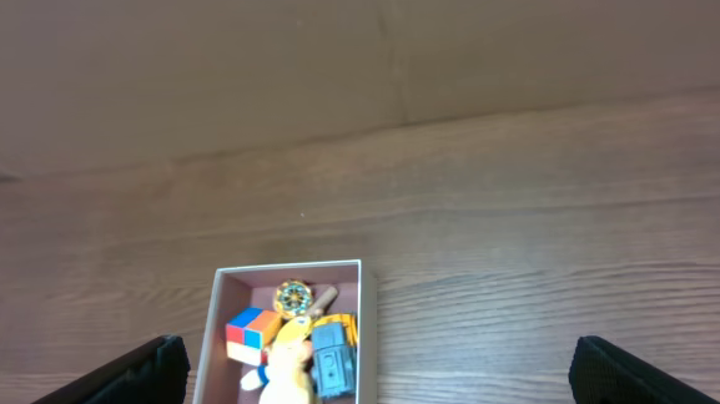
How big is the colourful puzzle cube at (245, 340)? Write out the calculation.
Real span ≈ 6.8 cm
Opposite edges: (236, 359), (261, 309)
Span in pixels = √((261 - 236)² + (359 - 309)²) = 56 px
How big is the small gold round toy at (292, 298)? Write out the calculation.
Real span ≈ 5.0 cm
Opposite edges: (279, 312), (306, 285)
Span in pixels = √((306 - 279)² + (312 - 285)²) = 38 px
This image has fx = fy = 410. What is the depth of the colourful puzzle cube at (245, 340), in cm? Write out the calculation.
Depth = focal length × real span / span in pixels = 410 × 6.8 / 56 = 49.8 cm
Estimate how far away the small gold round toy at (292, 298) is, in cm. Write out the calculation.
Depth = focal length × real span / span in pixels = 410 × 5.0 / 38 = 53.9 cm
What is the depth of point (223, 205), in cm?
68.0
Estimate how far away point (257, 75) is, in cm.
55.7
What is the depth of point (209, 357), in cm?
48.0
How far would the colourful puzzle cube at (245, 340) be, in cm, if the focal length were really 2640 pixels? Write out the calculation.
Depth = focal length × real span / span in pixels = 2640 × 6.8 / 56 = 320.6 cm
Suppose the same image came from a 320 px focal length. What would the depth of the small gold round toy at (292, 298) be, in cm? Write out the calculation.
Depth = focal length × real span / span in pixels = 320 × 5.0 / 38 = 42.1 cm
